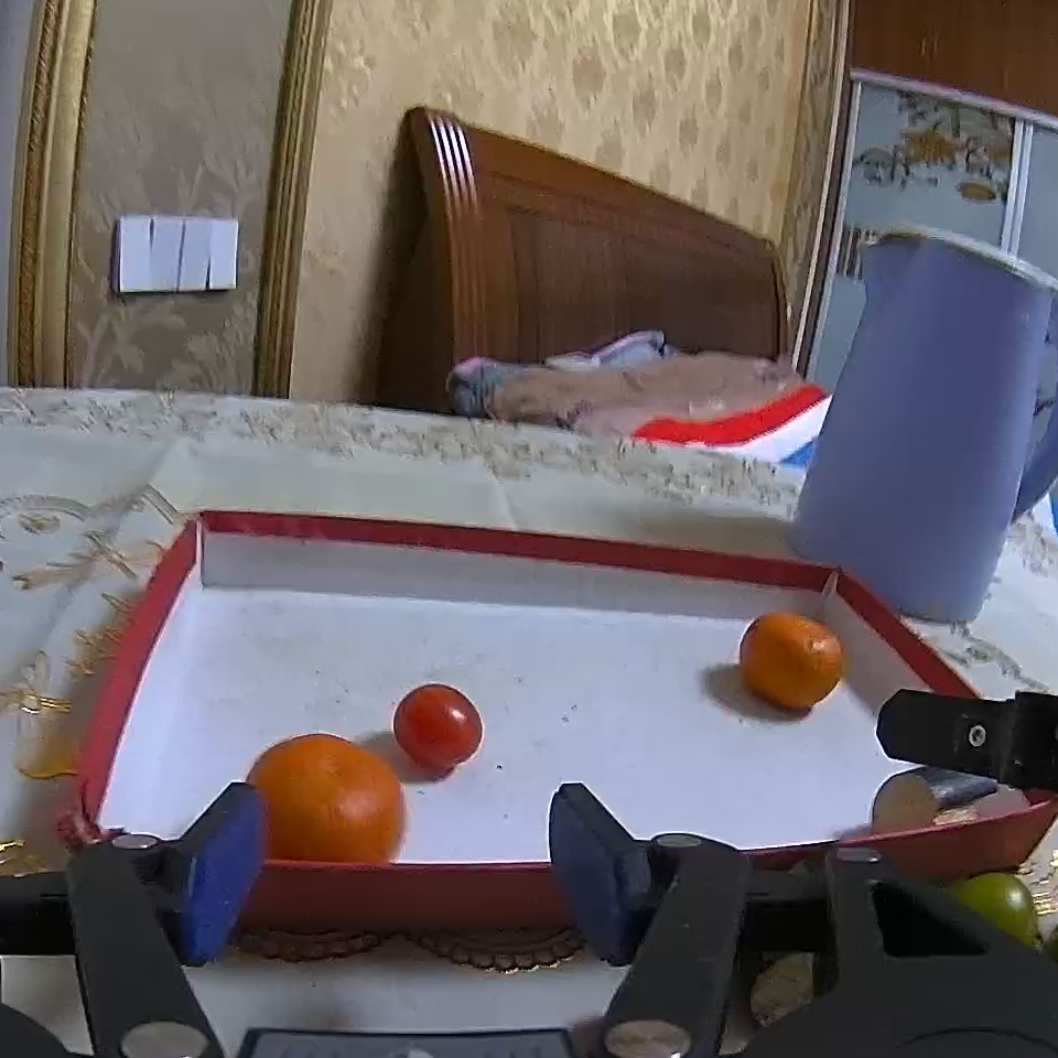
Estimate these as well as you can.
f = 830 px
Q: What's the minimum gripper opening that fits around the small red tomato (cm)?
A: 2.8 centimetres
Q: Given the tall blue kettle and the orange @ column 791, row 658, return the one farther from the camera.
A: the tall blue kettle
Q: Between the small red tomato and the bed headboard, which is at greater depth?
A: the bed headboard
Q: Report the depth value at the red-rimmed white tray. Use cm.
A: 32.5 centimetres
